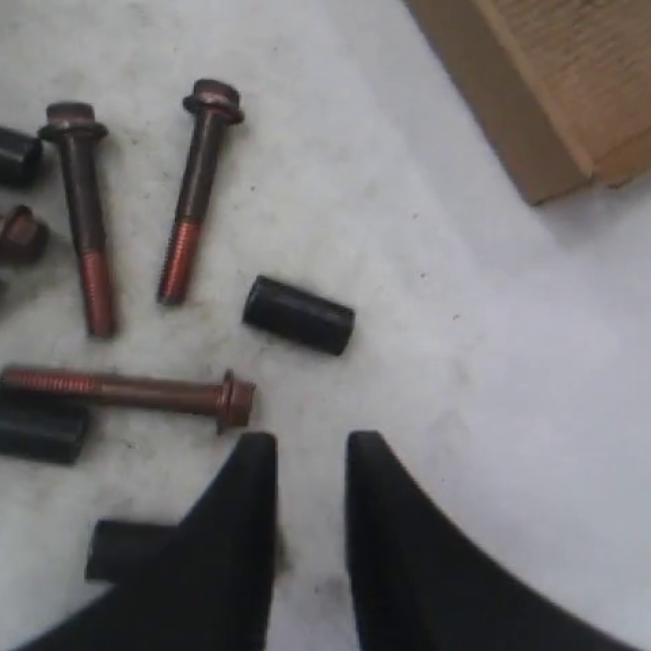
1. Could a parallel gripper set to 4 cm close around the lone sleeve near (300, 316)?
Yes.
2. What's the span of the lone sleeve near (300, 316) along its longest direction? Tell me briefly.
In real life, the lone sleeve near (300, 316) is about 3.5 cm long.
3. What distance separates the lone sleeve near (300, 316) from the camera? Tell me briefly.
The depth of the lone sleeve near (300, 316) is 20.7 cm.
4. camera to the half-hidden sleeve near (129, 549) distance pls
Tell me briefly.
Measured from the camera, the half-hidden sleeve near (129, 549) is 19.0 cm away.
